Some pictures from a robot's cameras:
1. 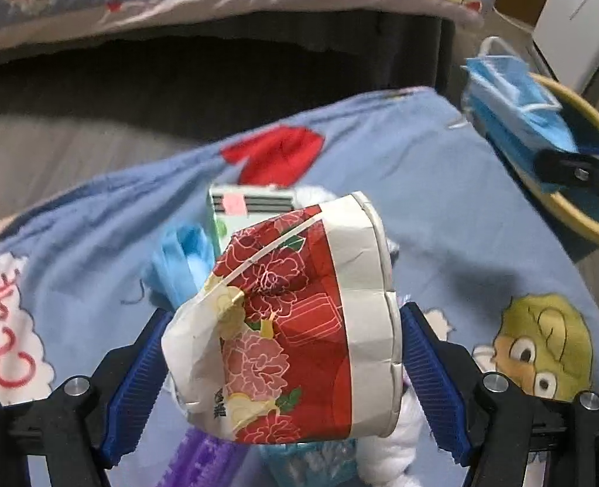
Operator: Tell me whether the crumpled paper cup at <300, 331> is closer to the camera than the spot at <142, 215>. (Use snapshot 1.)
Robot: yep
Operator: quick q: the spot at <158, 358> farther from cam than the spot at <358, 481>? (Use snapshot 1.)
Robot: nope
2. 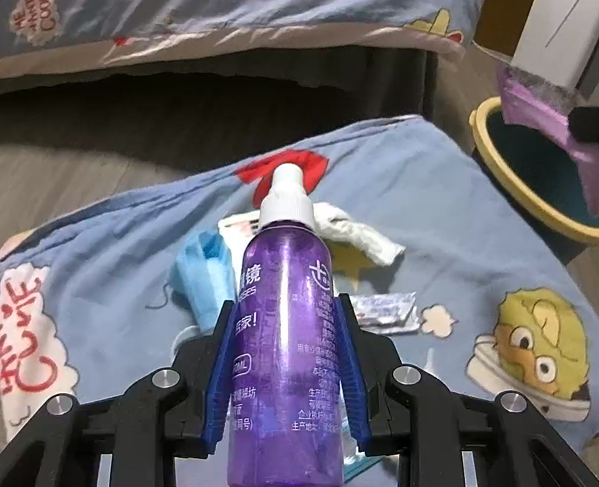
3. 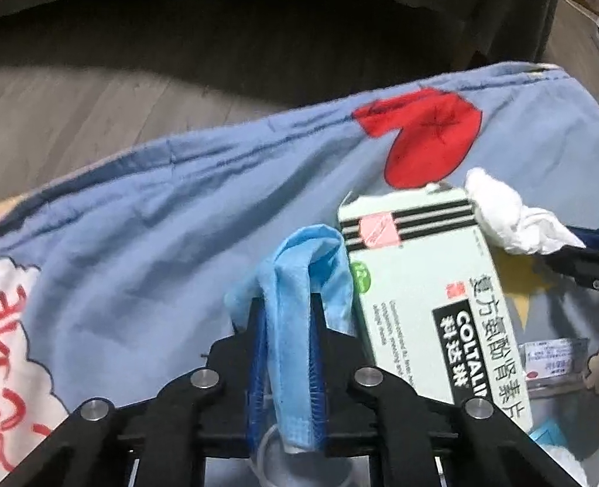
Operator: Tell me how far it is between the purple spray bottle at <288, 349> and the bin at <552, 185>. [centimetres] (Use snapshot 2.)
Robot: Somewhere around 59.7 cm.
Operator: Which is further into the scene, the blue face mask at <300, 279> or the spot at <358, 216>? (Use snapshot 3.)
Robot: The farther one is the spot at <358, 216>.
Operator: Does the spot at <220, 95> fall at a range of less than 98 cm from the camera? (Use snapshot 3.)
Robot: yep
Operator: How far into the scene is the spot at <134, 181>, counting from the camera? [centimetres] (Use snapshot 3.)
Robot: Its depth is about 16.7 cm.
